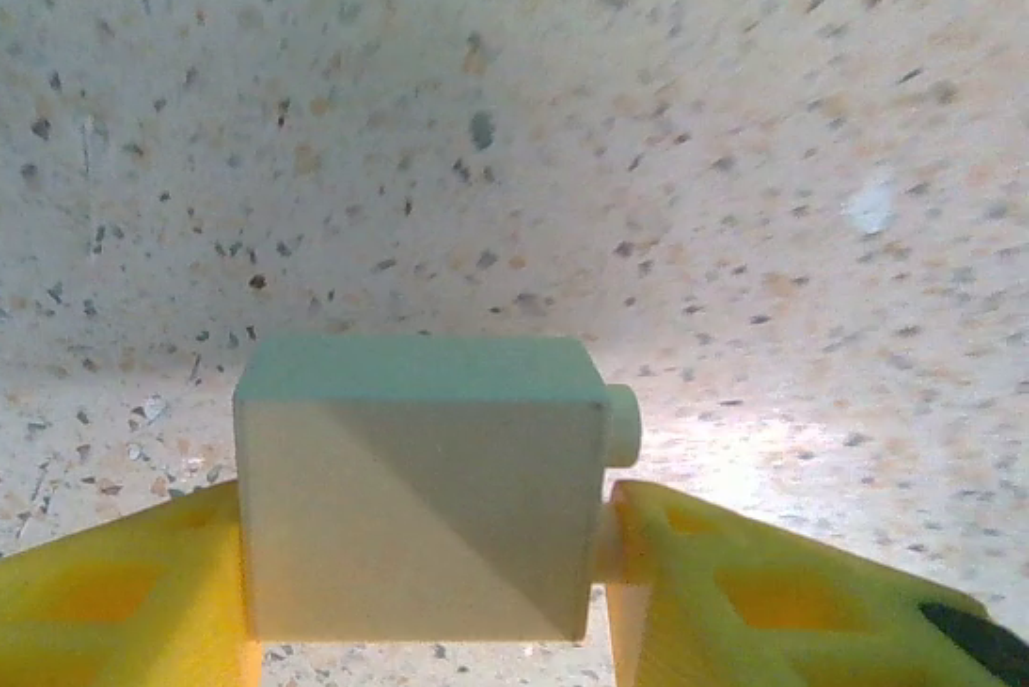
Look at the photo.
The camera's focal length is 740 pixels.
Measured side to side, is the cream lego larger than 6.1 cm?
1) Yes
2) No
2

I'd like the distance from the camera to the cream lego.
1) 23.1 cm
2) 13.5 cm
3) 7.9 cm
3

